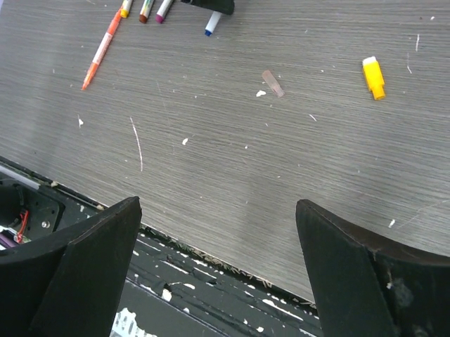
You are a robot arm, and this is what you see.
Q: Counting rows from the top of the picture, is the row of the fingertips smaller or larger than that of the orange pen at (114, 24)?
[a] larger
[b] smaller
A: [a] larger
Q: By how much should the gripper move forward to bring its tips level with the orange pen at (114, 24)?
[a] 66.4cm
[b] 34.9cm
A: [b] 34.9cm
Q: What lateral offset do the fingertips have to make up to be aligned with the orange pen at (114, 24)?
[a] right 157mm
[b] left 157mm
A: [b] left 157mm
